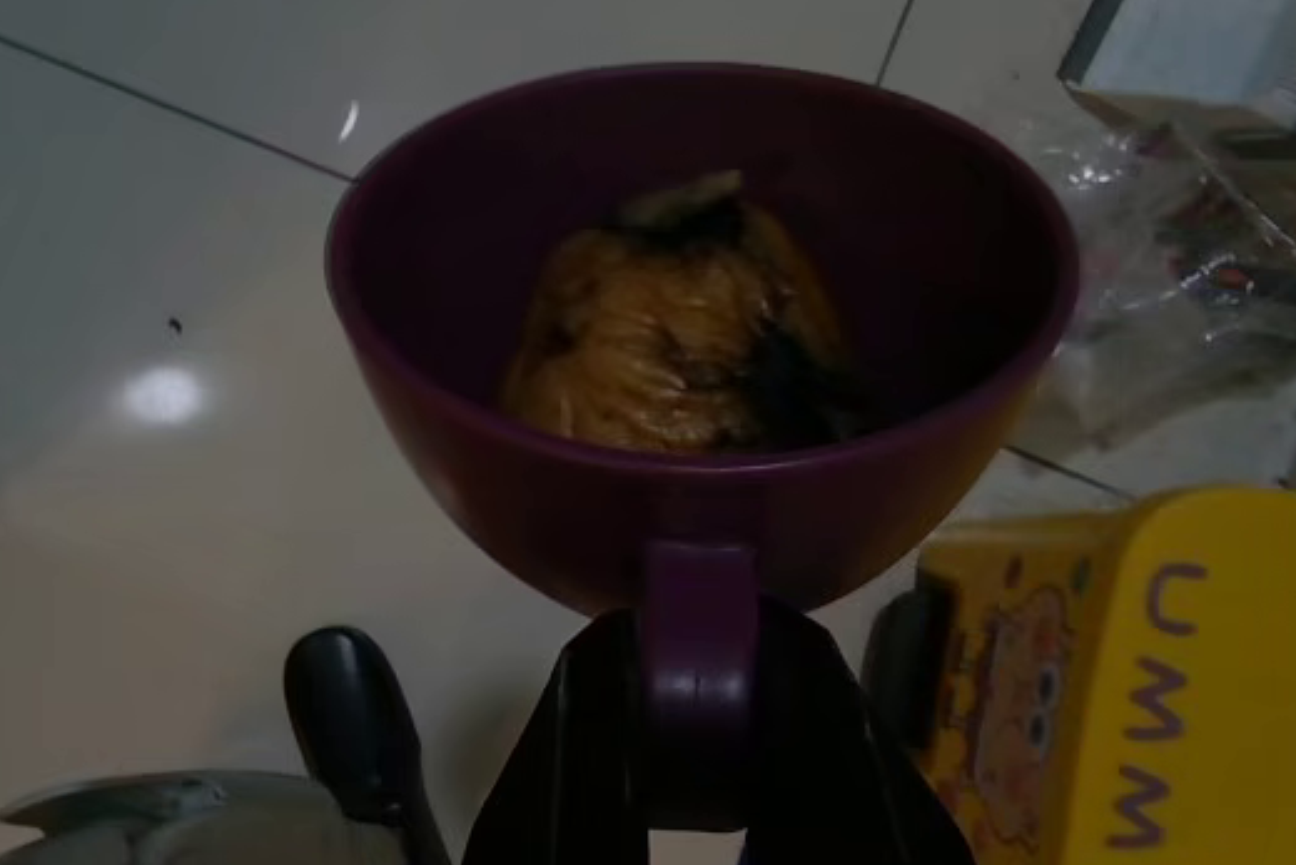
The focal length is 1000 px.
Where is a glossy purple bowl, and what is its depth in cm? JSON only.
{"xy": [881, 213], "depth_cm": 15.1}
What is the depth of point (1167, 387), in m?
0.563
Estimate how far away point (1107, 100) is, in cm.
58.5
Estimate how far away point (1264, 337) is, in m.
0.550
